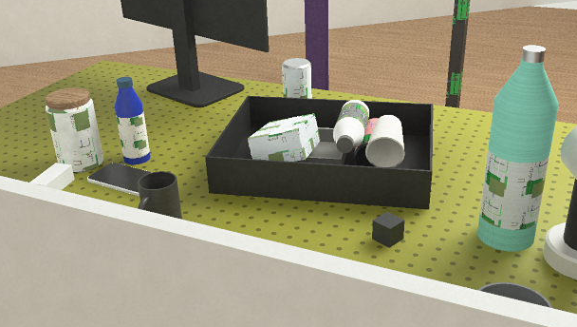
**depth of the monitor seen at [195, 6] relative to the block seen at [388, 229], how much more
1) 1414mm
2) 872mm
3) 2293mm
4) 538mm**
4)

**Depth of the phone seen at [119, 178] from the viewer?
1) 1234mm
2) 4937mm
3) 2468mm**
1)

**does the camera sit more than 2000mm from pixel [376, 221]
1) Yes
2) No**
2)

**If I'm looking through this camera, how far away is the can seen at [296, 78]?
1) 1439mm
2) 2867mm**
1)

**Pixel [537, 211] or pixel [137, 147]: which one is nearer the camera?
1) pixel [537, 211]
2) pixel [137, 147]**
1)

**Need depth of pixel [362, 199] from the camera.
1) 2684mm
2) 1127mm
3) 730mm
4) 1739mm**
2)

